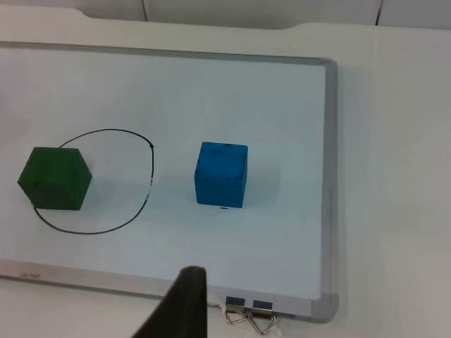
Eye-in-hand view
Operator: Let's figure out how wide the green cube near (55, 177) is. Answer in inches. Digits only.
Robot: 2.9
Operator: Exceeds 2.9 inches in width: the blue cube near (221, 169)? True or false?
Robot: false
Operator: checking depth order, the blue cube near (221, 169) or the whiteboard nearer the camera?
Robot: blue cube
